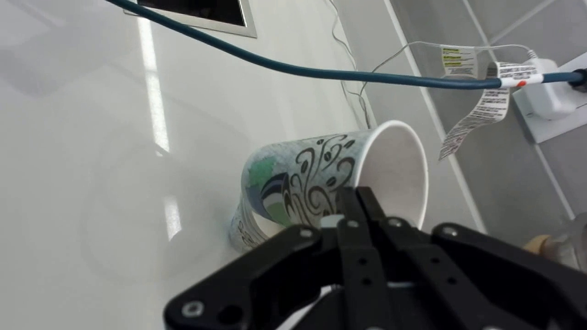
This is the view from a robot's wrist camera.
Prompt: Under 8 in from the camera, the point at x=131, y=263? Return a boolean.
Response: false

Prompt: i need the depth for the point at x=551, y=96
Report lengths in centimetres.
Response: About 35.2 cm.

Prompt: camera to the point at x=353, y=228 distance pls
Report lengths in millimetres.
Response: It's 124 mm away.

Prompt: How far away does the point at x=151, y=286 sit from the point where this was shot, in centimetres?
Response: About 32.3 cm.

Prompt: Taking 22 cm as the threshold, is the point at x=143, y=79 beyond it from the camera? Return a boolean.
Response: true

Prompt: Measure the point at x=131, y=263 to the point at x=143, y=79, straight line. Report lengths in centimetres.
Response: It comes to 21.1 cm.

